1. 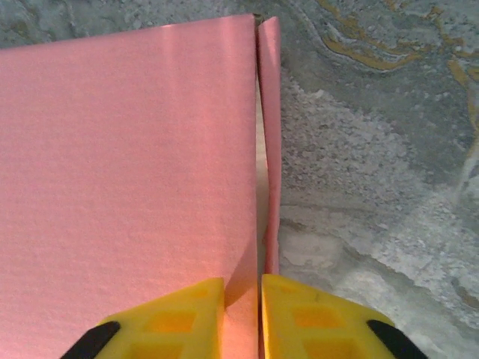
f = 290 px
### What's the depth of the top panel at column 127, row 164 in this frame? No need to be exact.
115 millimeters.

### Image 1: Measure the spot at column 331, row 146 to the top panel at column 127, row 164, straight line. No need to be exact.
81 millimeters.

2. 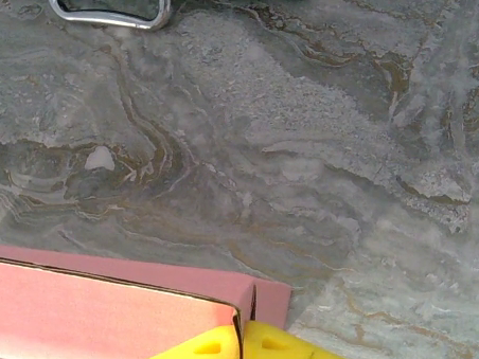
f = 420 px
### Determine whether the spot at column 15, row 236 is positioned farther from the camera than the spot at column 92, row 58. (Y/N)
N.

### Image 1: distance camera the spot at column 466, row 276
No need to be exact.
111 millimeters.

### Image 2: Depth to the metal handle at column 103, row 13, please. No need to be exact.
310 millimeters.

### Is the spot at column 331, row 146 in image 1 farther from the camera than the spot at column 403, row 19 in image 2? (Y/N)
N.

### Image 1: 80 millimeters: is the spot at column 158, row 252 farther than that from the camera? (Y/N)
Y.

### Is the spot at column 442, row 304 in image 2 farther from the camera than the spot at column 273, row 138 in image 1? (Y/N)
Y.

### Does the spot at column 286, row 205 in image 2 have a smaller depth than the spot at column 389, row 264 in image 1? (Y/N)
N.

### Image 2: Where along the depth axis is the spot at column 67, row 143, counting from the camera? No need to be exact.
286 millimeters.

